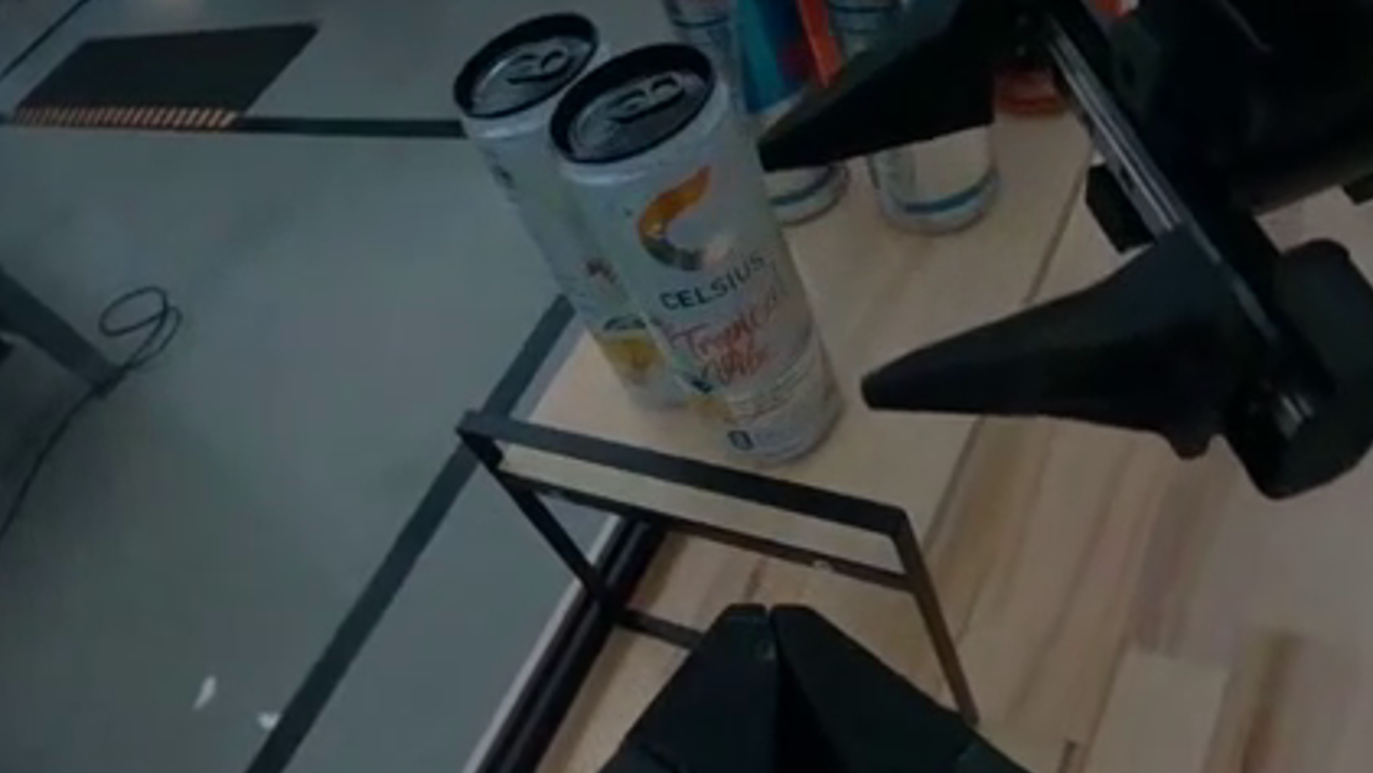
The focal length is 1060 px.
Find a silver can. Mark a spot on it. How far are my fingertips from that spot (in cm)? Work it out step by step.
Where the fingertips would meet: at (777, 660), depth: about 11.0 cm
Silver can: at (660, 158), depth: about 31.0 cm
Ahead = object depth - fingertip depth = 31.0 - 11.0 = 20.0 cm
Right of the fingertips: about -1.6 cm
Down from the fingertips: about -11.2 cm
Straight-line distance = sqrt(ahead^2 + right^2 + down^2) = sqrt(20.0^2 + (-1.6)^2 + (-11.2)^2) = 23.0 cm
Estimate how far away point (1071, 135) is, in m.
0.464
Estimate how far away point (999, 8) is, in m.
0.271
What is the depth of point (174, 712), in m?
1.827
